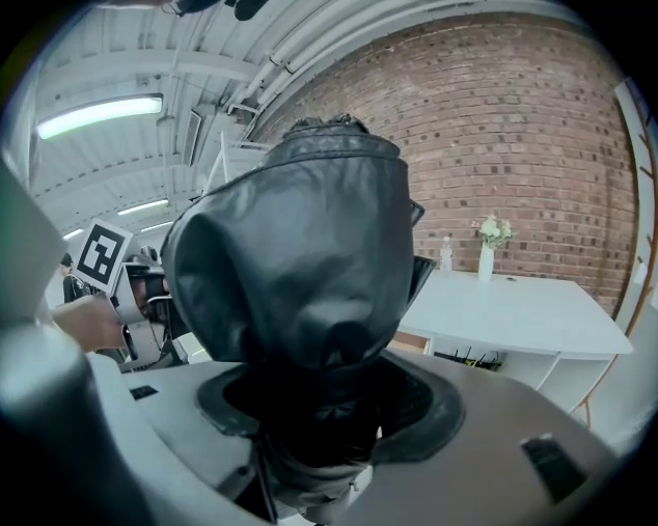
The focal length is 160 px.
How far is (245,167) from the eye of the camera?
4.302 ft

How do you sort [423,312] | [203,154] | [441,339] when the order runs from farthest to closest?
[203,154], [423,312], [441,339]

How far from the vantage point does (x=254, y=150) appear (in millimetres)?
1095

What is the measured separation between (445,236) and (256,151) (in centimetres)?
156.5

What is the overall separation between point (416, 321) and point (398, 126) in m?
1.11

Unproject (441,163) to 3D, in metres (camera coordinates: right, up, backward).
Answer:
(0.637, 0.571, -0.696)

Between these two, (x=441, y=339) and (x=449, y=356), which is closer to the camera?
(x=441, y=339)

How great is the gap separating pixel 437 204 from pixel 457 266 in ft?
1.28

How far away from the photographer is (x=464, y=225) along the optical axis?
2.372 feet

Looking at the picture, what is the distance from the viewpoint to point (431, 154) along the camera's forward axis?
712mm

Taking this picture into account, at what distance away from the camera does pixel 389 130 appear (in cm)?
79.9

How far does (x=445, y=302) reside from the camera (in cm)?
57.2

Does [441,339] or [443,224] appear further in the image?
[443,224]

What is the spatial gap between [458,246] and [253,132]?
8.379ft

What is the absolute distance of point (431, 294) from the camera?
2.151 ft

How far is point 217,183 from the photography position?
141.5cm

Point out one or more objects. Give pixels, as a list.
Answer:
- small white vase (486, 256)

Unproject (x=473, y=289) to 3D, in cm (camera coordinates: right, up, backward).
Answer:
(69.6, -12.6, -59.1)
